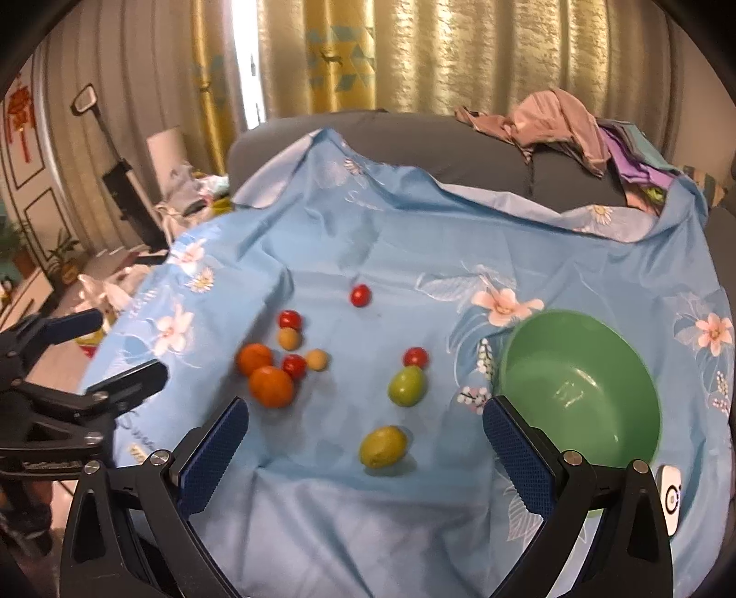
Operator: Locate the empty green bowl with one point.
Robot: (575, 315)
